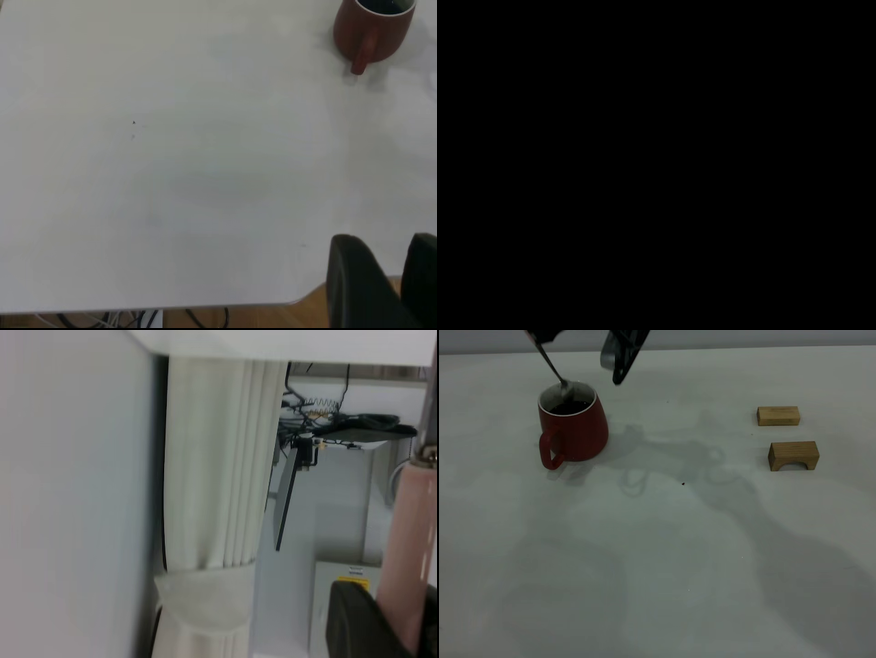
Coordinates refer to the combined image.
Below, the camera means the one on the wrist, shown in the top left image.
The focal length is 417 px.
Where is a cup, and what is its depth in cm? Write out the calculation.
Location: (375, 28)
Edge pixels: (333, 37), (404, 37)
Apparent size = 404 - 333 = 71 px
True size ~ 9.1 cm
Depth = focal length * true size / apparent size = 417 * 9.1 / 71 = 53.4 cm
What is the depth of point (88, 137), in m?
0.54
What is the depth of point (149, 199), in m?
0.50
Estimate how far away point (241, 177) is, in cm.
51.0
